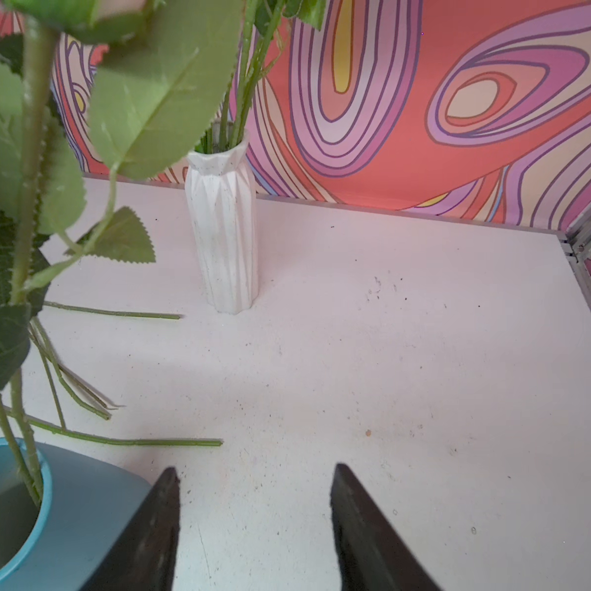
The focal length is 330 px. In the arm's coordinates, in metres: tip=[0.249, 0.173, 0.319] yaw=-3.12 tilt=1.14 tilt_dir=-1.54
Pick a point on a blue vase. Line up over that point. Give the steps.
Blue vase: at (92, 506)
Spot straight below the gripper: (259, 552)
Offset right in the picture ≈ -0.110 m
Offset up in the picture ≈ 0.014 m
Picture right, in the arm's axes = (cos(yaw), sin(yaw)) = (cos(-3.12), sin(-3.12)) = (-1.000, -0.022)
Picture up, in the arm's axes = (-sin(yaw), cos(yaw)) = (0.022, -1.000)
Move = offset right * picture right + offset up * picture up = -0.110 * (-1.000, -0.022) + 0.014 * (0.022, -1.000) = (0.110, -0.012) m
Goal = tip + move = (0.249, 0.173) + (0.110, -0.012) = (0.359, 0.161) m
Distance to move = sqrt(0.110^2 + (-0.012)^2) = 0.111 m
Lined up already (within 0.02 m)? 0.111 >= 0.02, so no
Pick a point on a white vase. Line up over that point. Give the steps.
White vase: at (223, 230)
Spot straight below the gripper: (259, 552)
Offset right in the picture ≈ -0.041 m
Offset up in the picture ≈ 0.276 m
Picture right, in the arm's axes = (cos(yaw), sin(yaw)) = (cos(-3.12), sin(-3.12)) = (-1.000, -0.022)
Picture up, in the arm's axes = (-sin(yaw), cos(yaw)) = (0.022, -1.000)
Move = offset right * picture right + offset up * picture up = -0.041 * (-1.000, -0.022) + 0.276 * (0.022, -1.000) = (0.047, -0.275) m
Goal = tip + move = (0.249, 0.173) + (0.047, -0.275) = (0.296, -0.102) m
Distance to move = sqrt(0.047^2 + (-0.275)^2) = 0.279 m
Lined up already (within 0.02 m)? 0.279 >= 0.02, so no
